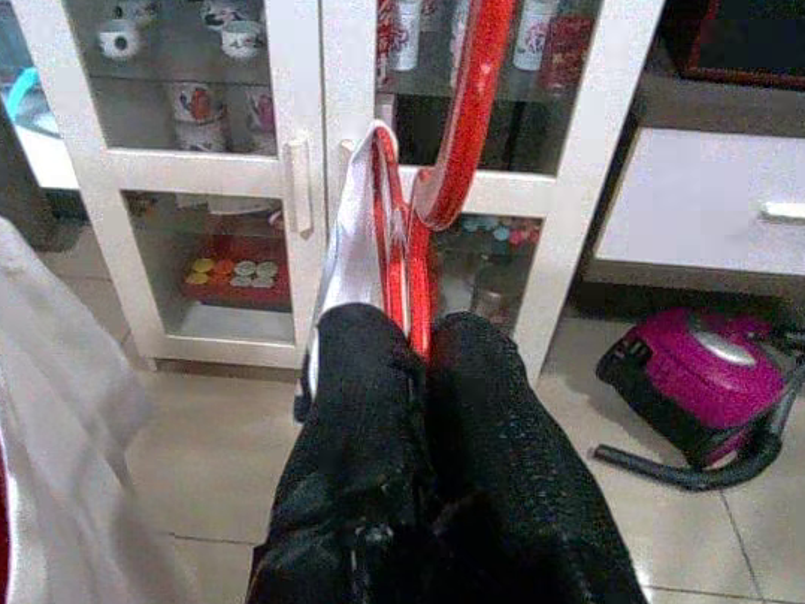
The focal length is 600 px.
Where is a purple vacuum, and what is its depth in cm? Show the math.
Position in the image: (692, 371)
Endpoints: (693, 489), (730, 318)
Apparent span = √((730 − 693)² + (489 − 318)²) = 175 px
Actual span ≈ 28.8 cm
Depth = focal length × actual span / apparent span = 600 × 28.8 / 175 = 98.7 cm
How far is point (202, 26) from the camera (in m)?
0.783
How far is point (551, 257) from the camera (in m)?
0.858
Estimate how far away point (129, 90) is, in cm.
81.3
